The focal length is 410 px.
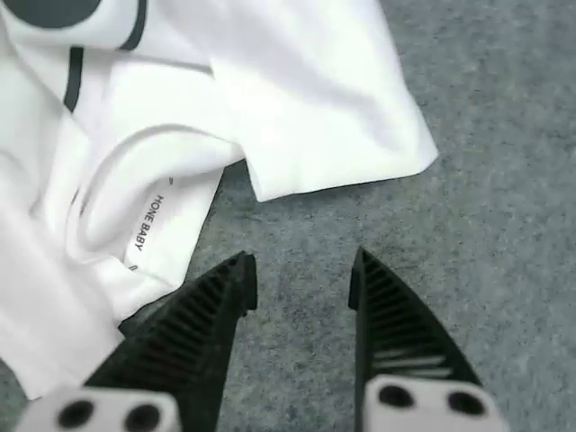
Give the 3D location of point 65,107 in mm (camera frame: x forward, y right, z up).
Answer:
(164, -87, 41)

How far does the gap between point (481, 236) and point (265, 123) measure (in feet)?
0.467

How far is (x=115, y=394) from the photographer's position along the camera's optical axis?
7.5 cm

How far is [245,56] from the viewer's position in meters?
0.163

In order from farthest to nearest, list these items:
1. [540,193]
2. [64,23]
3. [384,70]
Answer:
[540,193] → [384,70] → [64,23]

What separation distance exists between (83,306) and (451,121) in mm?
196

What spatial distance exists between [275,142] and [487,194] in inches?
4.97

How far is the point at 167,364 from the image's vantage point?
0.284 feet

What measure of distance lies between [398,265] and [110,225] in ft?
0.482

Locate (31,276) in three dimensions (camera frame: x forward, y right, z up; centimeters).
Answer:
(17.4, -10.7, -2.8)

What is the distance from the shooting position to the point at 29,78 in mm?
156

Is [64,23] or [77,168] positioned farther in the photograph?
[77,168]

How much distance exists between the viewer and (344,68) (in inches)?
6.28

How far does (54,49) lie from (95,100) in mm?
22

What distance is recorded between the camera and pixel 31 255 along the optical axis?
172 mm

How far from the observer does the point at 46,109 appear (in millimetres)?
162

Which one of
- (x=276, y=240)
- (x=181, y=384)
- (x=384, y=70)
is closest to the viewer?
(x=181, y=384)

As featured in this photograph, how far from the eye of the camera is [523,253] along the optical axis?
242 mm

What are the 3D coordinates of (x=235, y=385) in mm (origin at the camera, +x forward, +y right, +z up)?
(222, -26, -95)

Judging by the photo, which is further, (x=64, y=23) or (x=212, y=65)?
(x=212, y=65)

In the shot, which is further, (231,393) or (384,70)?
(231,393)

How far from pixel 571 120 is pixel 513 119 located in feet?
0.125

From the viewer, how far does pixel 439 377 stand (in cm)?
8.2
